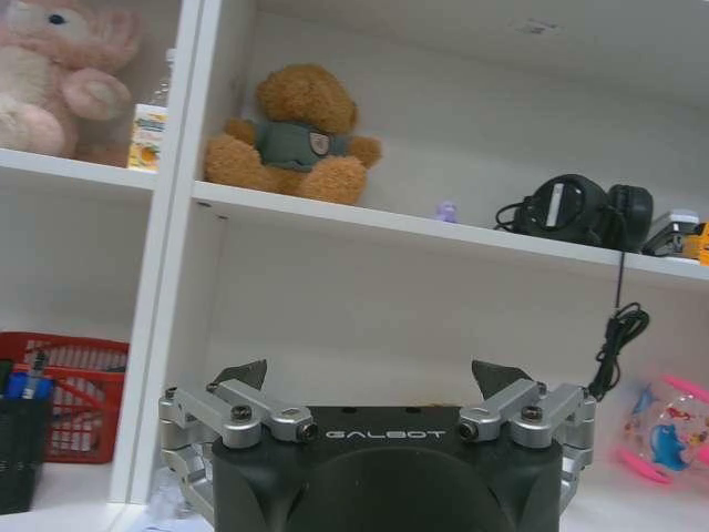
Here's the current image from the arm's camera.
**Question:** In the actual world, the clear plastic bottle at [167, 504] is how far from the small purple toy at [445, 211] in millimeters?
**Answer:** They're about 465 millimeters apart.

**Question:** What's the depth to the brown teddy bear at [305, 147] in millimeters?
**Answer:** The brown teddy bear at [305, 147] sits about 612 millimeters away.

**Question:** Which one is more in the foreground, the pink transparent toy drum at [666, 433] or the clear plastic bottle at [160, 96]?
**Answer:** The clear plastic bottle is nearer the lens.

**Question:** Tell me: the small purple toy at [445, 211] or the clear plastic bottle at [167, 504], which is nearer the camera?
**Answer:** I'd say the clear plastic bottle.

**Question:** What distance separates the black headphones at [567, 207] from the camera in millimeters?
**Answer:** The black headphones at [567, 207] sits about 554 millimeters away.

